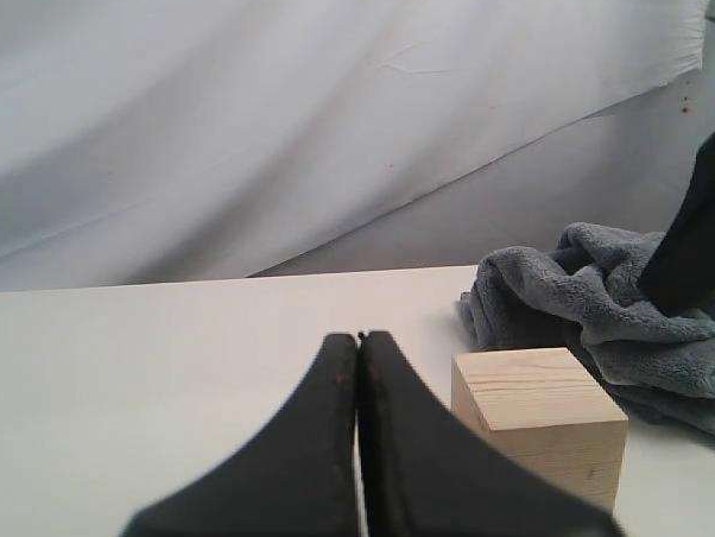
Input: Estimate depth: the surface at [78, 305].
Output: Seen from the camera, the surface at [78, 305] lies at a depth of 532 millimetres.
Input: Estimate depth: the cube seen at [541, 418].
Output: Seen from the camera, the cube seen at [541, 418] lies at a depth of 248 millimetres.
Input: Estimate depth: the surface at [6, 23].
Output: Seen from the camera, the surface at [6, 23] lies at a depth of 560 millimetres.
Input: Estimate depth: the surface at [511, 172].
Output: Seen from the camera, the surface at [511, 172] lies at a depth of 762 millimetres.
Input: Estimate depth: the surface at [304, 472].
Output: Seen from the camera, the surface at [304, 472] lies at a depth of 68 millimetres.
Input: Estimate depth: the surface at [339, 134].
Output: Seen from the camera, the surface at [339, 134] lies at a depth of 691 millimetres.
